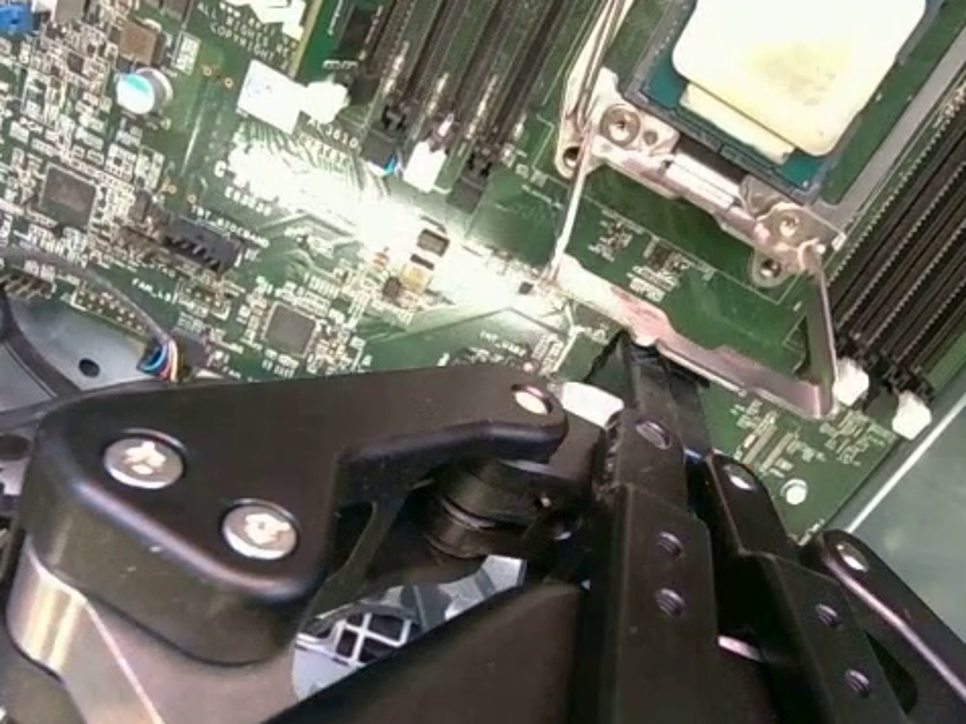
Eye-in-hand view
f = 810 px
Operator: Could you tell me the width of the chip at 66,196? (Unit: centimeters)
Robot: 1.2 cm
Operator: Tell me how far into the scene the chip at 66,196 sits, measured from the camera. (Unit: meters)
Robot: 0.191 m
